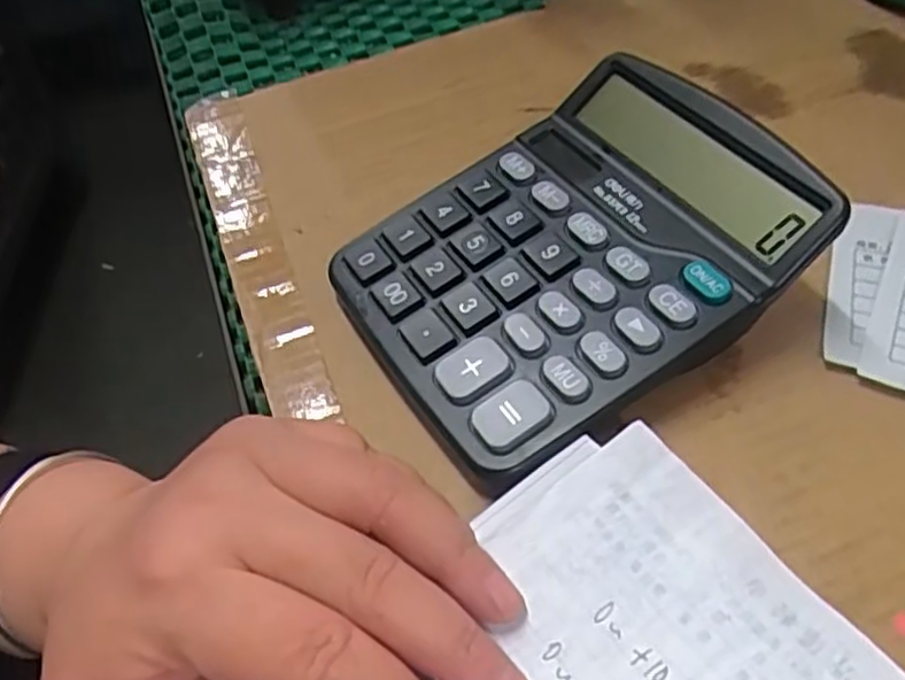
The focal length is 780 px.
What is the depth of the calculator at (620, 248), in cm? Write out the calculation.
Opposite edges: (404, 399), (774, 134)
Actual size: about 15.7 cm
Apparent size = sqrt((774 - 404)^2 + (399 - 134)^2) = 455 px
Depth = focal length * actual size / apparent size = 780 * 15.7 / 455 = 26.9 cm
